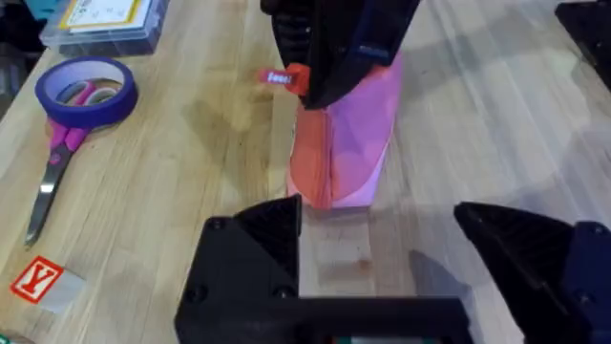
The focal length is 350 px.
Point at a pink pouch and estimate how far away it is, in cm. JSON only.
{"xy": [345, 132], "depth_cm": 26.1}
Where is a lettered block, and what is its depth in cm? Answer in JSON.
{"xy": [48, 286], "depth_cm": 26.2}
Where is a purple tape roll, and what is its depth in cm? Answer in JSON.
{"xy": [83, 68], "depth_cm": 40.9}
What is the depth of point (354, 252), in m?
0.298
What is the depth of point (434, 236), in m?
0.303
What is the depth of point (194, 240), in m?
0.311
